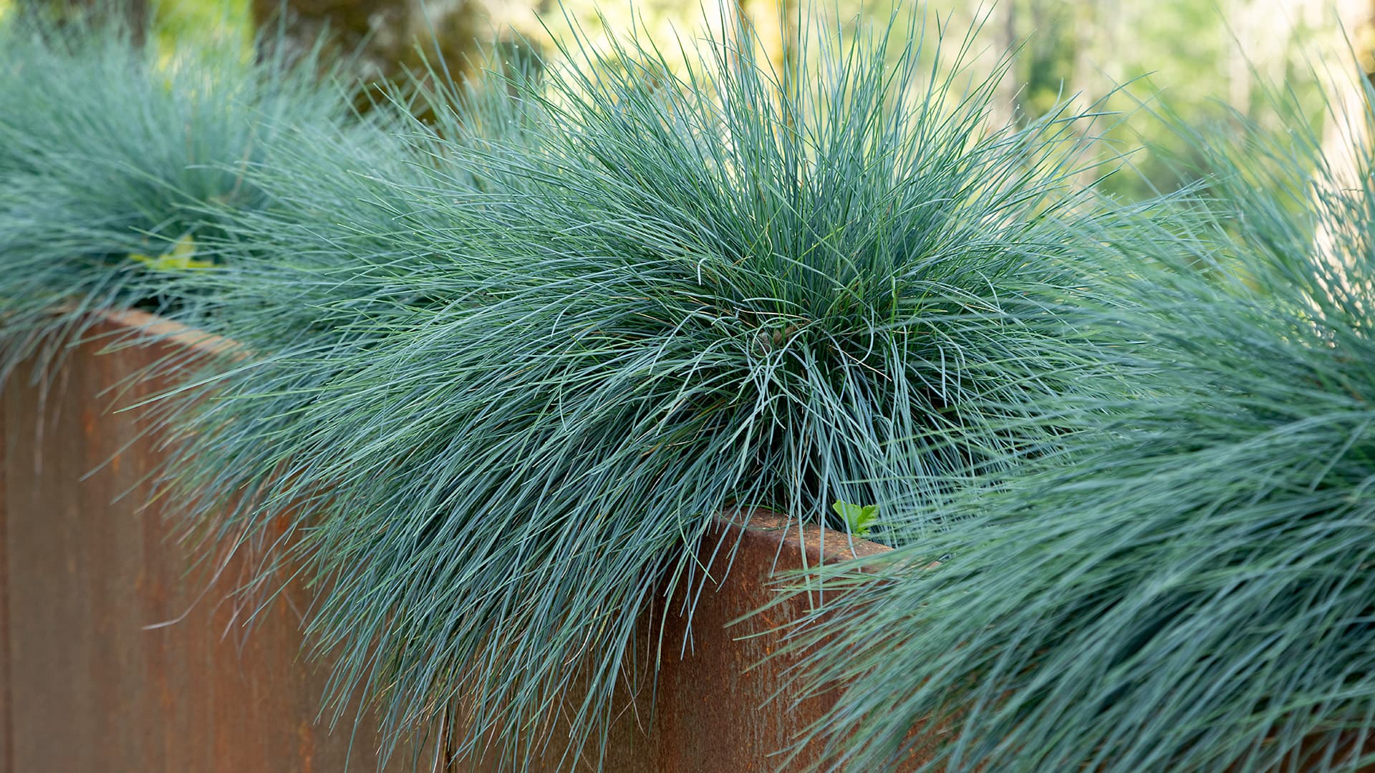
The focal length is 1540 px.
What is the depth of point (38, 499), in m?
1.280
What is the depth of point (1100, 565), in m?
0.605
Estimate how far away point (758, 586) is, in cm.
73.1
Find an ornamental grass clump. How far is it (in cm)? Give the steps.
Location: (623, 355)
Edge pixels: (197, 527), (1077, 142)
Size in pixels = sqrt((1077 - 197)^2 + (527 - 142)^2) = 961 px
Real size: about 50.6 cm
Depth = focal length * real size / size in pixels = 1540 * 50.6 / 961 = 81.1 cm
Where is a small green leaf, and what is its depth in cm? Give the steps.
Location: (175, 258)
Edge pixels: (129, 259), (212, 262)
Size in pixels = sqrt((212 - 129)^2 + (262 - 259)^2) = 83 px
Real size: about 6.4 cm
Depth = focal length * real size / size in pixels = 1540 * 6.4 / 83 = 118.7 cm
